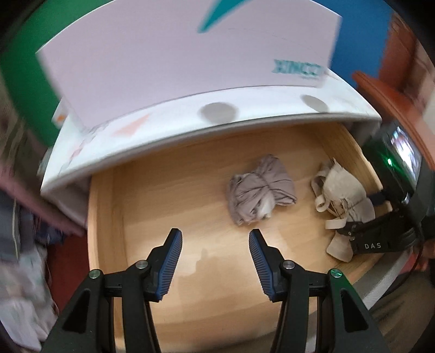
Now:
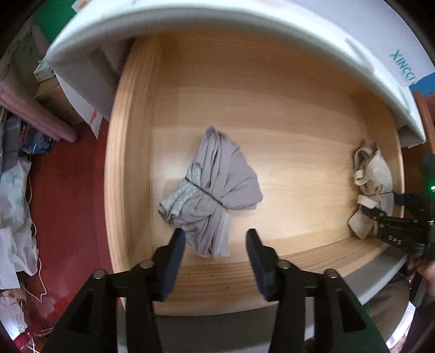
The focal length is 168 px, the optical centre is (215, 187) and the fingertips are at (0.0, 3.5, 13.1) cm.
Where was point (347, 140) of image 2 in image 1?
[303, 174]
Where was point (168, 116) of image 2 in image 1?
[133, 214]
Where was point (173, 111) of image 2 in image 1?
[139, 209]
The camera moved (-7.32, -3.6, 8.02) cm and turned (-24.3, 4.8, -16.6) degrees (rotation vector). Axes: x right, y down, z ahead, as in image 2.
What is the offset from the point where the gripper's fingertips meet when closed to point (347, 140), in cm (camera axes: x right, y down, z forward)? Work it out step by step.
In image 1: (303, 174)
Lens distortion: too large to triangulate
Depth by eye ≈ 18.3 cm
Right of the camera ≈ 19.7 cm
Down from the camera ≈ -6.9 cm
Offset = (right, down, depth) − fingertips = (19.7, -6.9, 18.3) − (0.0, 3.5, 13.1) = (19.7, -10.4, 5.2) cm
Between the fingers? no
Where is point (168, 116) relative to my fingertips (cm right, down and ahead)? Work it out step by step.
In image 1: (133, 214)
Lens distortion: too large to triangulate
Depth by eye ≈ 15.7 cm
Right of the camera ≈ -4.7 cm
Down from the camera ≈ -7.3 cm
Offset = (right, down, depth) − fingertips = (-4.7, -7.3, 15.7) − (0.0, 3.5, 13.1) = (-4.7, -10.8, 2.6) cm
Between the fingers? no
